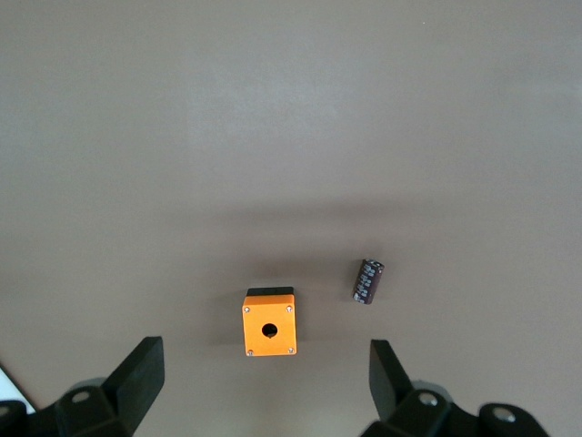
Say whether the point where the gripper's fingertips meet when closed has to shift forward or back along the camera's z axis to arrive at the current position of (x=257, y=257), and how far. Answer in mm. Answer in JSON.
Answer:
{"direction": "forward", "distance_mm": 370}

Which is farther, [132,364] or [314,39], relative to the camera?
[314,39]

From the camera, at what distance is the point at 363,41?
47.4cm

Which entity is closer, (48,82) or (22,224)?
(48,82)

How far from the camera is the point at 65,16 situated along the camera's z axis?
1.529 feet

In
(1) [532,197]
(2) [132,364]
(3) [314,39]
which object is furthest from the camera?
(1) [532,197]

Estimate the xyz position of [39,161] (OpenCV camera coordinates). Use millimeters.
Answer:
(-366, -84, 503)

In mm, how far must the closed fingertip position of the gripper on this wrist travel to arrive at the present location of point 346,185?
377

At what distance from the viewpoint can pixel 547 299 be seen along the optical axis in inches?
21.67

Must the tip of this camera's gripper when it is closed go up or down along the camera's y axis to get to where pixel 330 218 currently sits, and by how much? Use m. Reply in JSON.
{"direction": "up", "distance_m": 0.063}

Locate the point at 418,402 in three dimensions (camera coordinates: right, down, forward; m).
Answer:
(0.037, 0.054, 0.103)

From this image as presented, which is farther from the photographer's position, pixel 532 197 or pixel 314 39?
pixel 532 197

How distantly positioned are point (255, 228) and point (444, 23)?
38.3cm

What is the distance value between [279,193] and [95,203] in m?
0.272

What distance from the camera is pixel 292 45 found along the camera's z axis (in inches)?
18.69

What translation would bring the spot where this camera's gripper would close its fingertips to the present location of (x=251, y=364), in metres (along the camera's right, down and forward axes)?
(-0.057, 0.175, 0.406)

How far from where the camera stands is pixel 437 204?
519 millimetres

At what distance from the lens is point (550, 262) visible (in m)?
0.538

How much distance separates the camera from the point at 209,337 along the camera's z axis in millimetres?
560

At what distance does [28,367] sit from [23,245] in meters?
0.206

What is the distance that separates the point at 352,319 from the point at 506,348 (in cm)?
25.8

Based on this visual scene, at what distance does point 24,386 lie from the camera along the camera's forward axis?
1.883ft

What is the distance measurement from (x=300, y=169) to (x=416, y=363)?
367 mm

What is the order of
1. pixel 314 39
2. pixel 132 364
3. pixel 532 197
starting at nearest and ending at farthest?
pixel 132 364 → pixel 314 39 → pixel 532 197

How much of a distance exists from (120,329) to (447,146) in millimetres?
572

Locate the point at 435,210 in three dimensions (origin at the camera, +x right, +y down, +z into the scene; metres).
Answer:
(0.210, -0.014, 0.521)

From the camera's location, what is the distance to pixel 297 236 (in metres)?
0.528
